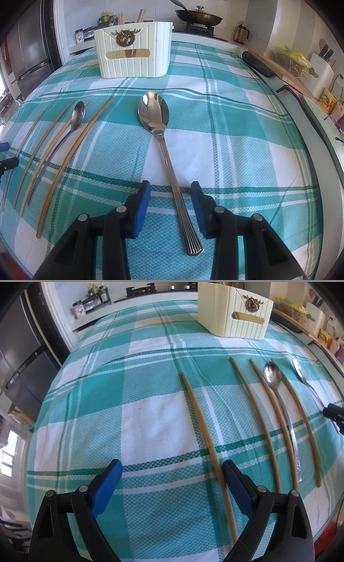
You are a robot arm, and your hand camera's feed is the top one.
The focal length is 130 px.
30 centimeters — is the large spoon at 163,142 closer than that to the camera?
Yes.
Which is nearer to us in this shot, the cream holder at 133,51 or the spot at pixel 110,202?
The spot at pixel 110,202.
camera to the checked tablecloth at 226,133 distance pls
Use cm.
17.1 centimeters.
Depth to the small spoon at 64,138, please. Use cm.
14.9 centimeters.
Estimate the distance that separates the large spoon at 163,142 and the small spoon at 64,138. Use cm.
14.8 centimeters.
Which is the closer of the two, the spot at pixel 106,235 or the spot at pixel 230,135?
The spot at pixel 106,235.
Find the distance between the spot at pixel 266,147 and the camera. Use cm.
16.2 centimeters.
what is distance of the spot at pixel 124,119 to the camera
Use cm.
17.3 centimeters.
